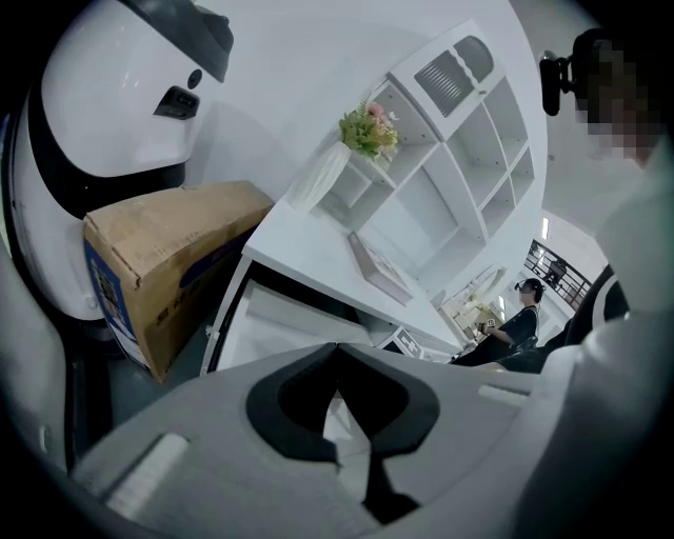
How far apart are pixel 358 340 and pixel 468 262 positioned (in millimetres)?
916

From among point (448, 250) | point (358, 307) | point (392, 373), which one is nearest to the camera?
point (392, 373)

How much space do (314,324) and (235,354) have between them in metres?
0.192

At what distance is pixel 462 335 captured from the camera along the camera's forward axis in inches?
47.07

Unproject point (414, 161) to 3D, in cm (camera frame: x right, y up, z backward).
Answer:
(29.4, 40.9, -50.6)

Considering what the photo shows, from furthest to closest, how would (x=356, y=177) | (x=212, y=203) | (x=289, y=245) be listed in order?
1. (x=356, y=177)
2. (x=212, y=203)
3. (x=289, y=245)

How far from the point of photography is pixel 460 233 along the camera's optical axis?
960 mm

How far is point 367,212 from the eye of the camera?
0.618 metres

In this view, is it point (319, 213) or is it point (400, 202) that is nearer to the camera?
point (319, 213)

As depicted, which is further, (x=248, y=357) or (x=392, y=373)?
(x=248, y=357)

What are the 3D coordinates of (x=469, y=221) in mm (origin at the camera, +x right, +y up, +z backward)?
(798, 283, -781)

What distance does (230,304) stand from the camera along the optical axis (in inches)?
9.69

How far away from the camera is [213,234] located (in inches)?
10.68

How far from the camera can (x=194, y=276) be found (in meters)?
0.276

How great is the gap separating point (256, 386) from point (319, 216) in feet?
1.737

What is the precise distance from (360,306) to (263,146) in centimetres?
76.7

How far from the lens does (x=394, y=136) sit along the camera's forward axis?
1.145 feet

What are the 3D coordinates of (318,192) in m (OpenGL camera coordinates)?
(-0.051, 0.203, -0.397)

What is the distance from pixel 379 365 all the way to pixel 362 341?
392 mm

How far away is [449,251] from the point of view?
3.255ft

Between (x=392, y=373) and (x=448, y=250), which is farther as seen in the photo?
(x=448, y=250)

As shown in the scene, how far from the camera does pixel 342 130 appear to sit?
0.334m

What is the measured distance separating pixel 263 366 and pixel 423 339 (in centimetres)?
49.8
